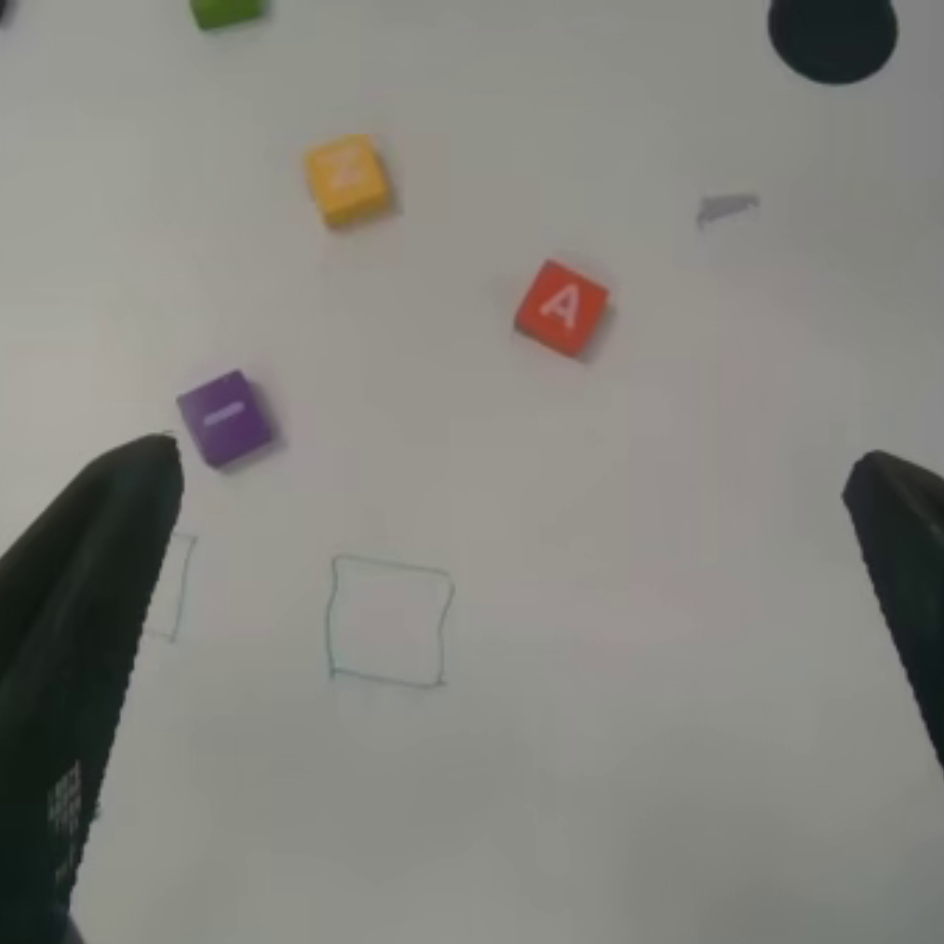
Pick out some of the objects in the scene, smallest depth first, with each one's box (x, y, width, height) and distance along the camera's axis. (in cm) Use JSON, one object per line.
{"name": "purple letter cube", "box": [179, 371, 95, 98], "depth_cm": 37.1}
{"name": "red letter cube", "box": [514, 260, 95, 97], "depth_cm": 37.9}
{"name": "yellow letter cube", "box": [307, 134, 84, 95], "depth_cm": 38.6}

